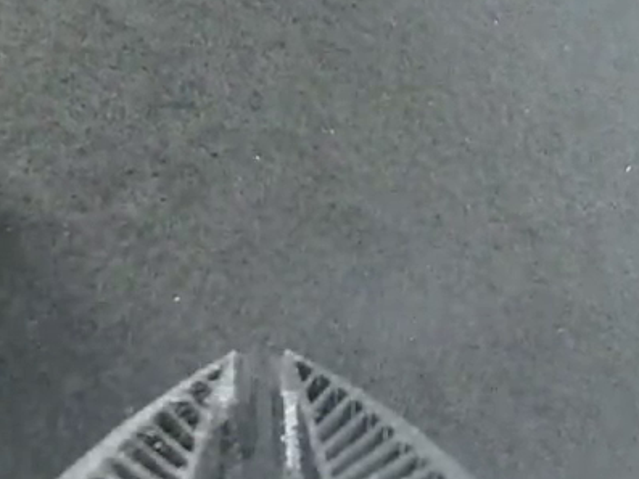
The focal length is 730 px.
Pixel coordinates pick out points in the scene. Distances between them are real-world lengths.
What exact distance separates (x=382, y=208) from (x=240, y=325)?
5.2 centimetres

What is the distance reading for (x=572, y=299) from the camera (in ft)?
0.669

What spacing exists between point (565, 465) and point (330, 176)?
0.096 metres

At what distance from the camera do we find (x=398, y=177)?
0.201m

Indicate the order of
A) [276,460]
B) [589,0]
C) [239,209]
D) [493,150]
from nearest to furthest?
[276,460] < [239,209] < [493,150] < [589,0]

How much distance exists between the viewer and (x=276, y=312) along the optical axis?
0.175 metres

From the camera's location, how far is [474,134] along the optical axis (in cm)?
21.5

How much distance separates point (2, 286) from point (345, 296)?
0.079m

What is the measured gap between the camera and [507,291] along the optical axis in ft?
0.651

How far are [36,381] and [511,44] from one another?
0.169 metres

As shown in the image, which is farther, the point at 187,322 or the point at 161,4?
the point at 161,4

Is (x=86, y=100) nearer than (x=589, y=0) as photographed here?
Yes

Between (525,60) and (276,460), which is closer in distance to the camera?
(276,460)

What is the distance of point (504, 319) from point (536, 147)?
0.057m

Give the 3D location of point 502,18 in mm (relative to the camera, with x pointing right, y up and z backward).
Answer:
(57, 69, -235)

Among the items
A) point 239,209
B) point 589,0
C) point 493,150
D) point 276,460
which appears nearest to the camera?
point 276,460

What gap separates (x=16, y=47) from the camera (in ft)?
0.590

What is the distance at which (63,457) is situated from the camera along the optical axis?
0.489 ft

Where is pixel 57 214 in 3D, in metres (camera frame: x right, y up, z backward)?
(-0.060, 0.006, -0.168)

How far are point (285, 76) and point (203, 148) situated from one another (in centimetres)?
3.3

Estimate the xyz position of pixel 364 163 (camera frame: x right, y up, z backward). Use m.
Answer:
(0.012, 0.021, -0.199)

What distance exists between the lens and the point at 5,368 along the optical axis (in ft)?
0.499

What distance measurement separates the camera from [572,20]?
245mm
